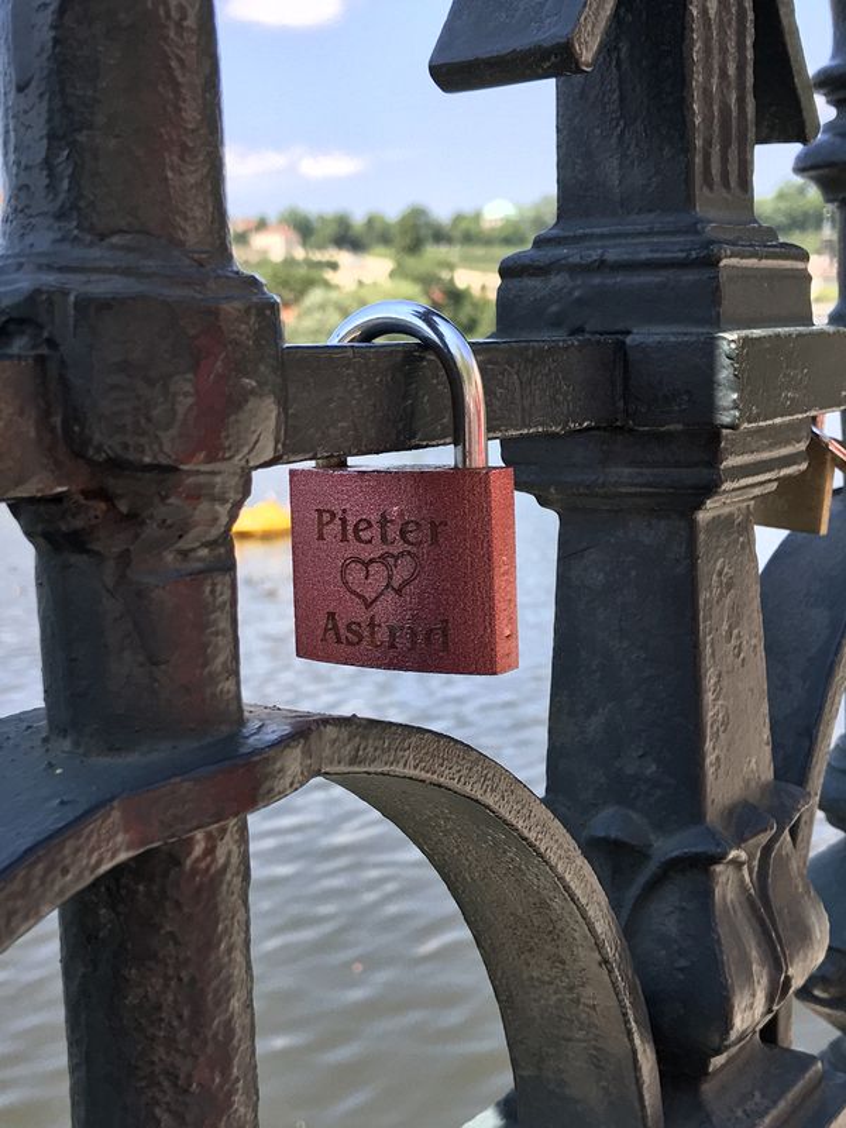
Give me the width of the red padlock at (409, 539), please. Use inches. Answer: 1.6 inches
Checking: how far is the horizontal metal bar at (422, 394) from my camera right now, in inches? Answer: 16.5 inches
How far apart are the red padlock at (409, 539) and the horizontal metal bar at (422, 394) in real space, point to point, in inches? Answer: 1.1 inches
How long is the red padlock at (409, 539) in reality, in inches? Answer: 2.6 inches
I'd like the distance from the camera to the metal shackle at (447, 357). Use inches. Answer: 16.4 inches
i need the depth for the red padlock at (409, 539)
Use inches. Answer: 16.2 inches
